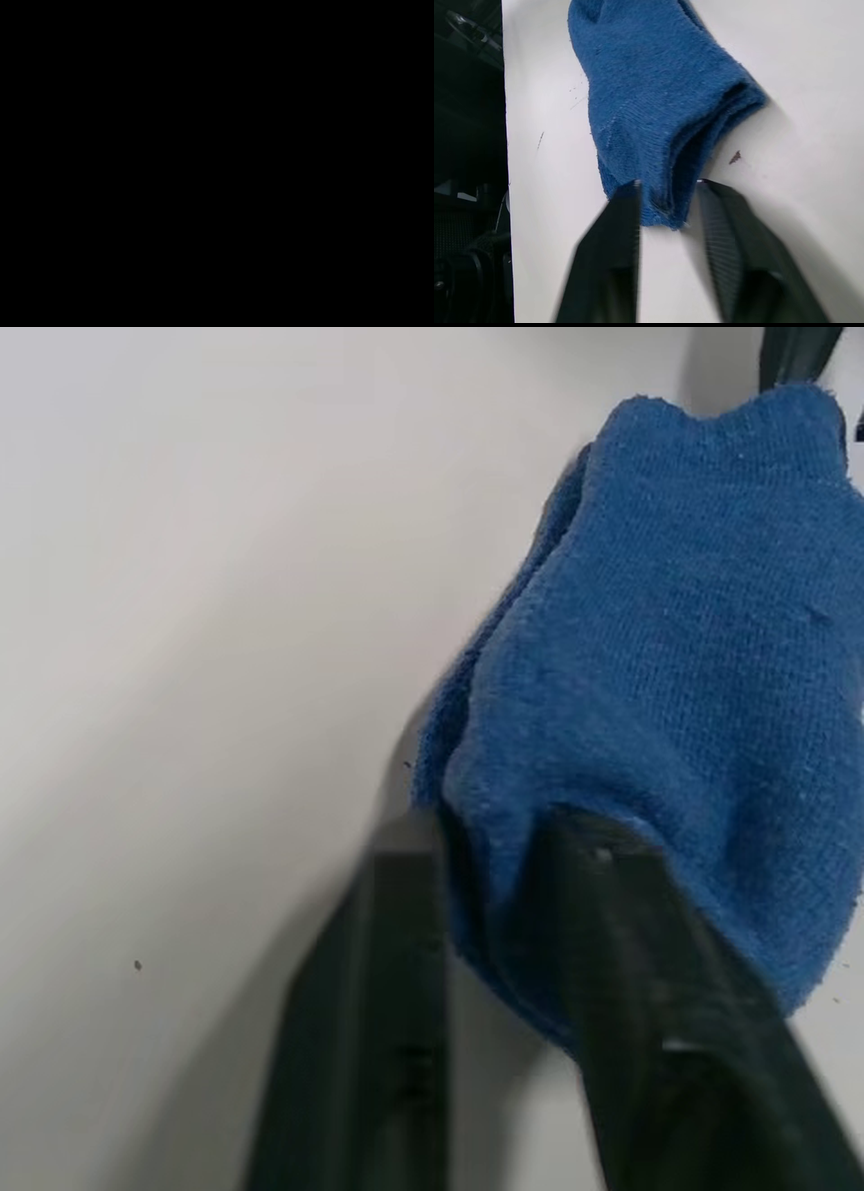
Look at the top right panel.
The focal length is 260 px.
distance from camera to the socks located at [649, 94]? [cm] A rough figure will do. Return JSON.
Answer:
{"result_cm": 12}
Which is the far one, pixel [819, 264] or pixel [640, 106]? Return JSON.
Answer:
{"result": "pixel [640, 106]"}
What's the range from the camera to pixel [687, 144]? [cm] A rough figure will do. Return JSON.
Answer:
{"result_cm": 11}
Is it more than 4 cm from the camera to pixel [858, 55]? Return JSON.
Answer:
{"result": true}
How far away does pixel [610, 113] sit from the point where this was shot? [cm] A rough figure will do. Return JSON.
Answer:
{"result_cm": 13}
